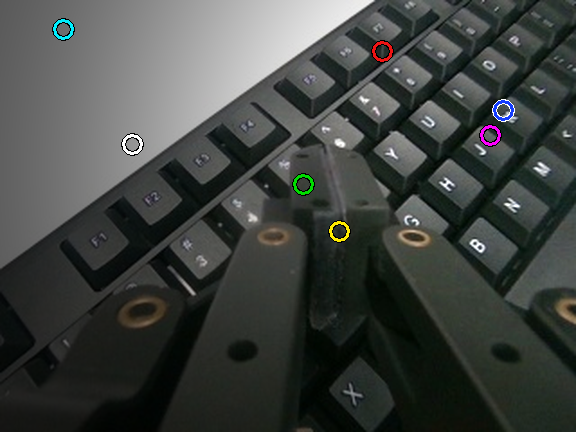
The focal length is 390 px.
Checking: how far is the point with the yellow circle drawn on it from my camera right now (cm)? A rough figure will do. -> 8 centimeters
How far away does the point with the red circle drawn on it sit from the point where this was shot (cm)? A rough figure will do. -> 14 centimeters
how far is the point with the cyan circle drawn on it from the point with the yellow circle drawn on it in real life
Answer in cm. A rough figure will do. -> 16 centimeters
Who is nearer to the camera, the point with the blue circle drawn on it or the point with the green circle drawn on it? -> The point with the green circle drawn on it
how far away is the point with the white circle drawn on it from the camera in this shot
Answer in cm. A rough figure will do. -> 15 centimeters
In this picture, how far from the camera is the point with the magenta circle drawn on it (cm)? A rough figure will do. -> 13 centimeters
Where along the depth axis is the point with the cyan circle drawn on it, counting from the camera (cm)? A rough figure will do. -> 17 centimeters
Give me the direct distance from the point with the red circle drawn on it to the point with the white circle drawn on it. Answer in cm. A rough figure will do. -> 10 centimeters
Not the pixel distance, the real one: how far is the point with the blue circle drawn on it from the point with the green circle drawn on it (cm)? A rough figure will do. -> 9 centimeters
